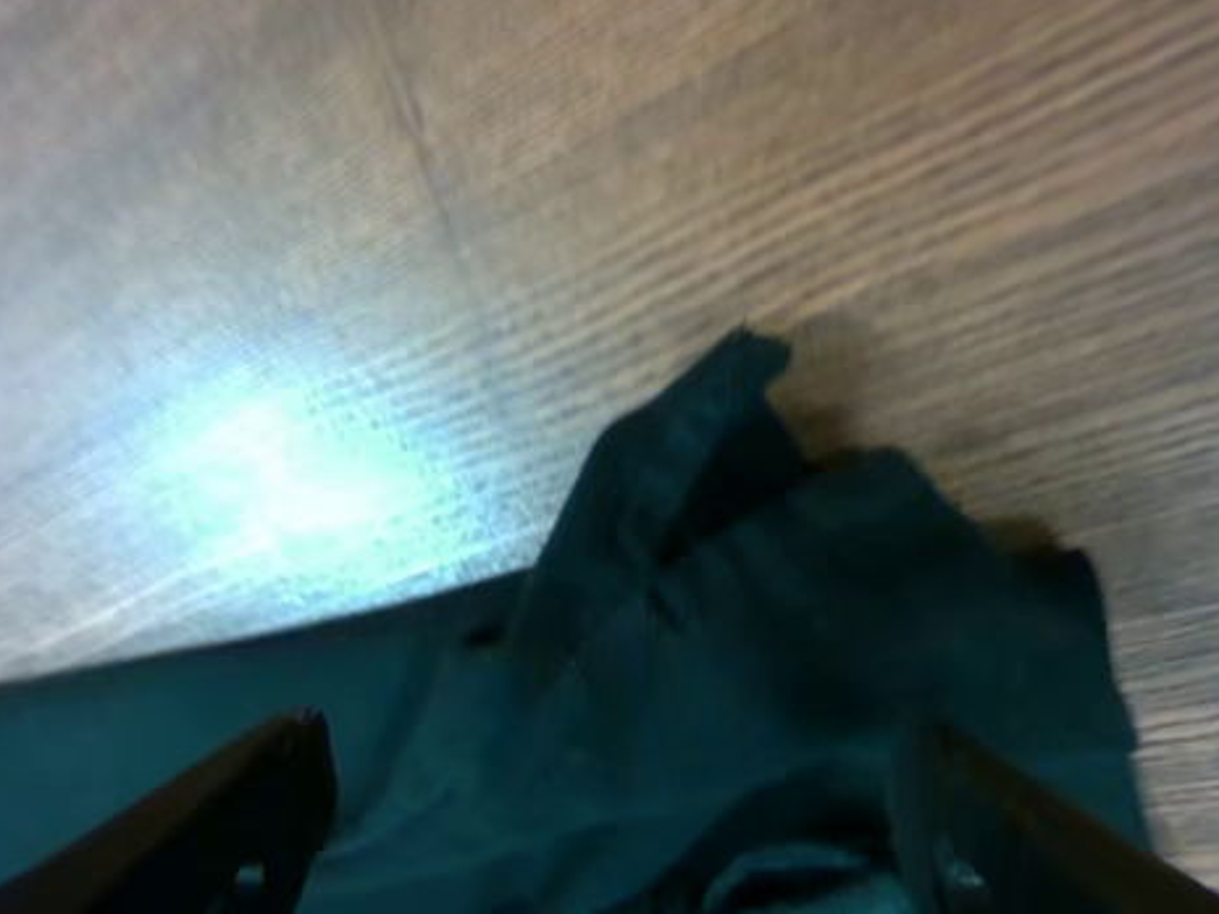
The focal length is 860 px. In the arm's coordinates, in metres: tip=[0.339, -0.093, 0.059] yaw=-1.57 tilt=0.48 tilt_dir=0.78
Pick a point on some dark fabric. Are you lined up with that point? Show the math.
Dark fabric: pixel (626, 718)
Where the gripper would land: (704, 634)
Error right in the image ≈ -0.012 m
Error up in the image ≈ -0.016 m
Image right, in the arm's axes = (cos(yaw), sin(yaw)) = (cos(-1.57), sin(-1.57)) = (0.001, -1.000)
Image up, in the arm's axes = (-sin(yaw), cos(yaw)) = (1.000, 0.001)
Move = error right * image right + error up * image up = -0.012 * (0.001, -1.000) + (-0.016) * (1.000, 0.001) = (-0.016, 0.012) m
Goal = tip + move = (0.339, -0.093) + (-0.016, 0.012) = (0.323, -0.081) m
Length of the move = sqrt((-0.016)^2 + 0.012^2) = 0.02000 m
Lined up (within 0.02 m)? 0.02000 >= 0.02, so no
